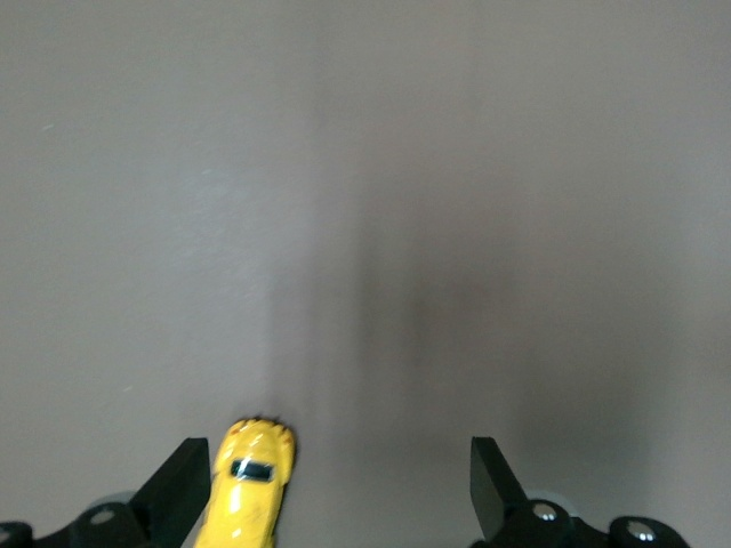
- Let me know the depth of point (41, 29).
- 26.4 centimetres
- For this image, is point (88, 421) less than 50 centimetres away from the camera? True or false?
- True
- Report the depth value at the car at (248, 489).
- 26.0 centimetres
- How far away from the viewer does point (650, 392) sit?
- 32.5 centimetres
- Quick one: depth of point (395, 239)?
- 29.6 centimetres
